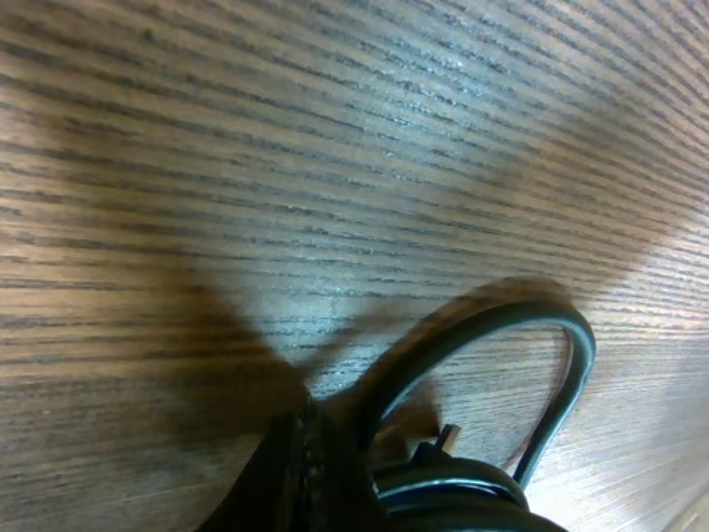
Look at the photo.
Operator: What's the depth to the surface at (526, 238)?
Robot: ~104 millimeters.
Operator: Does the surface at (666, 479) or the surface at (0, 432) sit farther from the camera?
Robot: The surface at (666, 479).
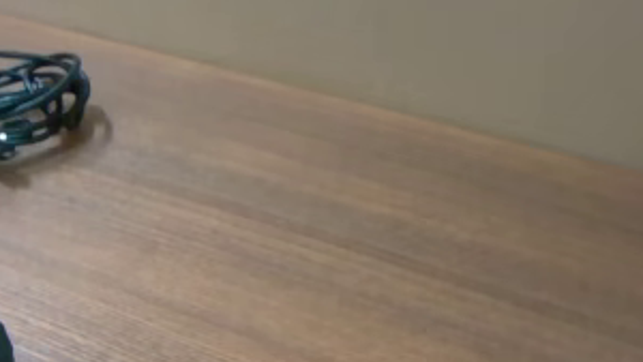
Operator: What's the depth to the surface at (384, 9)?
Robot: ~620 millimeters.
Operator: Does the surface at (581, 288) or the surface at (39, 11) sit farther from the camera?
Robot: The surface at (39, 11).
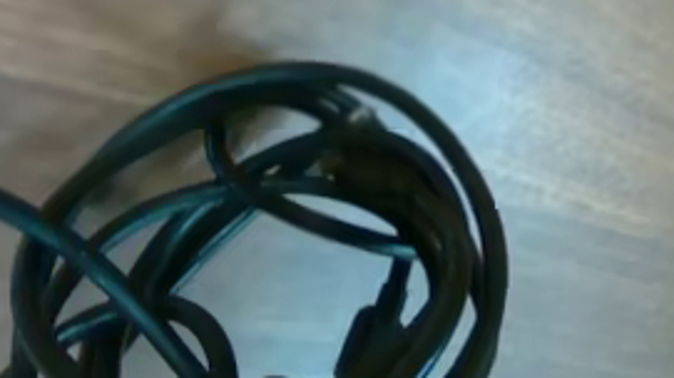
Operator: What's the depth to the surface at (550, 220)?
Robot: ~326 millimeters.
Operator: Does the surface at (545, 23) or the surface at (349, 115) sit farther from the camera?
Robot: The surface at (545, 23).
